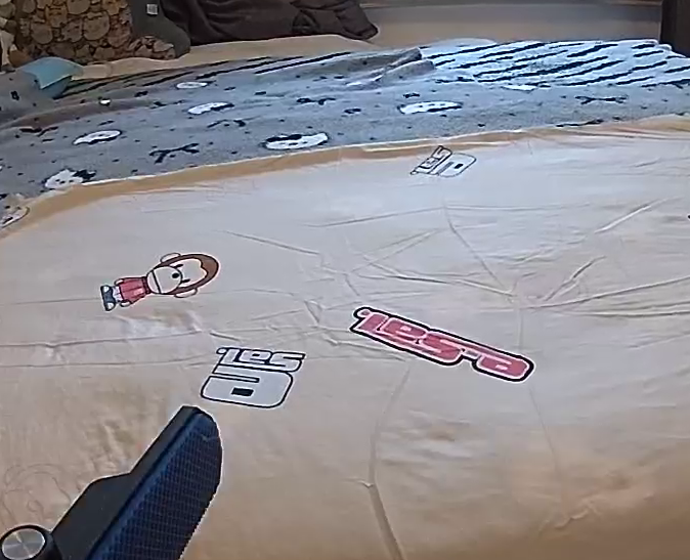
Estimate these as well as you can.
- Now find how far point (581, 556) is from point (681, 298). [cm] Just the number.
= 25.3
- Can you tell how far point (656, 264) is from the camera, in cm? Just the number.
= 50.3
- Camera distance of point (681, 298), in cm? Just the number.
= 45.3
